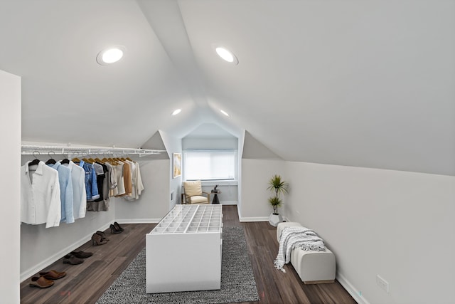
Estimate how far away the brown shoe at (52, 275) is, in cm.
297.5
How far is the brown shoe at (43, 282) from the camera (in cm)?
281.2
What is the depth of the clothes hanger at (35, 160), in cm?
269.1
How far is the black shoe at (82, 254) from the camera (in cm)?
359.0
